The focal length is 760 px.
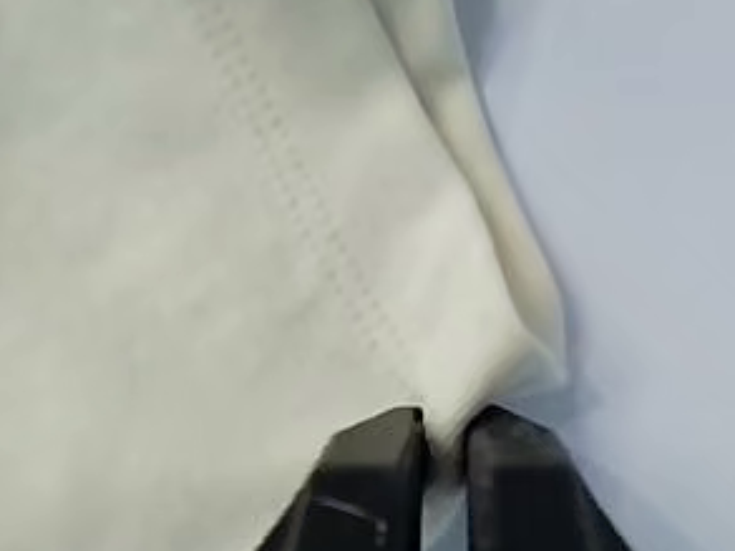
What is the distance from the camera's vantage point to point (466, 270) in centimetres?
9.2

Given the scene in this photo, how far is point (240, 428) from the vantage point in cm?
10.3

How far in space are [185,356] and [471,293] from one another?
0.040 metres

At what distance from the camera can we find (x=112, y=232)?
0.110m

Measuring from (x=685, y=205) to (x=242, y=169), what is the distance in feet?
0.187

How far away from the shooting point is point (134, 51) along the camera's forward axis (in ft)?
0.355

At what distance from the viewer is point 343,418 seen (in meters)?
0.099

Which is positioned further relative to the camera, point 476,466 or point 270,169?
point 270,169

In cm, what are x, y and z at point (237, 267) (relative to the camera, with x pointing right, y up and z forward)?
(-1.7, 0.1, 10.5)

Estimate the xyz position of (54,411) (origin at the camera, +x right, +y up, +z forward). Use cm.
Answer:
(-4.3, -1.9, 10.9)

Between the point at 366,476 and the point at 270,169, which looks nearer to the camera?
the point at 366,476

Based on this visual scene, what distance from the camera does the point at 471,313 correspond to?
9.1 centimetres

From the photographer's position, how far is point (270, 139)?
4.07 inches

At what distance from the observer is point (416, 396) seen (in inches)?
3.67

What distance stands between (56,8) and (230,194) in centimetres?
3.2

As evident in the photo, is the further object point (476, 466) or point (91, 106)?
point (91, 106)

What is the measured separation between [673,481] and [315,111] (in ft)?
0.214

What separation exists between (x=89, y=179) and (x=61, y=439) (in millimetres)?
36

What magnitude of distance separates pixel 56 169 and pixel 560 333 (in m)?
0.071

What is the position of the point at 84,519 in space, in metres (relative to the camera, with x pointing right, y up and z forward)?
(-0.039, -0.034, 0.106)

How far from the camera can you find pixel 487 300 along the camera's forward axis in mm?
91
